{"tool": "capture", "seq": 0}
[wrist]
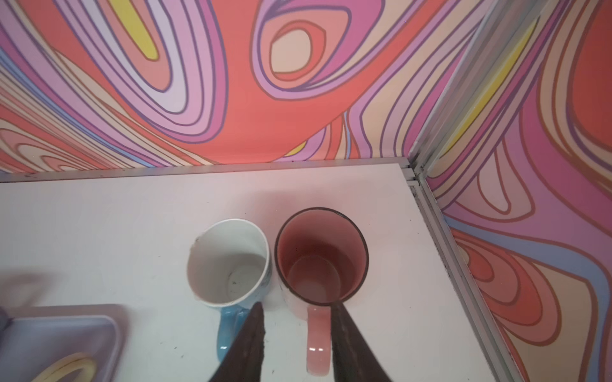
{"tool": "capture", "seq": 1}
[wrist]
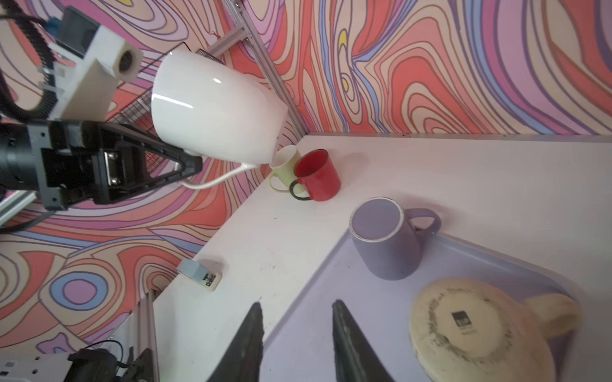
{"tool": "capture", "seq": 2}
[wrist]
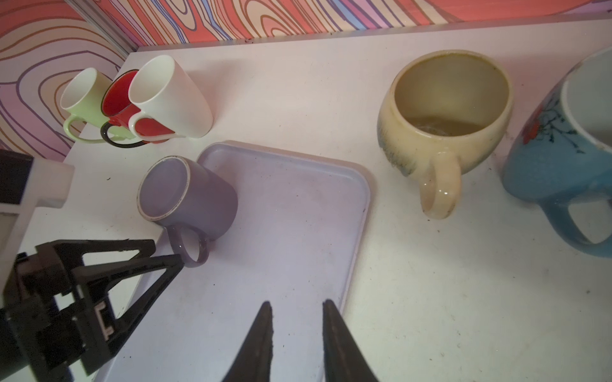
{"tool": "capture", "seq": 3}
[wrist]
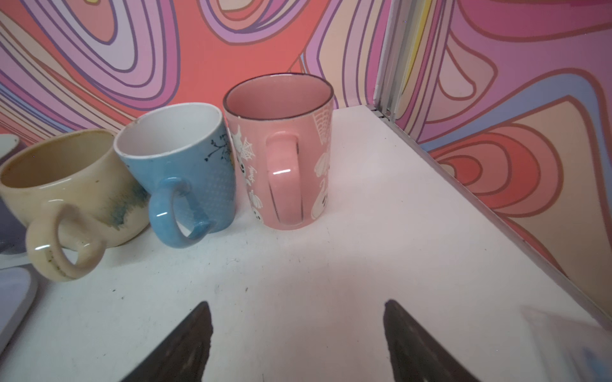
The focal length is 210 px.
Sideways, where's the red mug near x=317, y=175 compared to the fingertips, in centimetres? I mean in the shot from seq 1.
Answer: right: 5.7 centimetres
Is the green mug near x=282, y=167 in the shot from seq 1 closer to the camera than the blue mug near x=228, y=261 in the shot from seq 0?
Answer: nope
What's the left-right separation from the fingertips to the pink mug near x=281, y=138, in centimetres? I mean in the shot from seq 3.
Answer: left: 0.6 centimetres
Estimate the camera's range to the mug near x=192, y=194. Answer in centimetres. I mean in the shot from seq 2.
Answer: ~23.3 centimetres
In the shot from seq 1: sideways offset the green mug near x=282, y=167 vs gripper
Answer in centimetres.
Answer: left: 2.1 centimetres
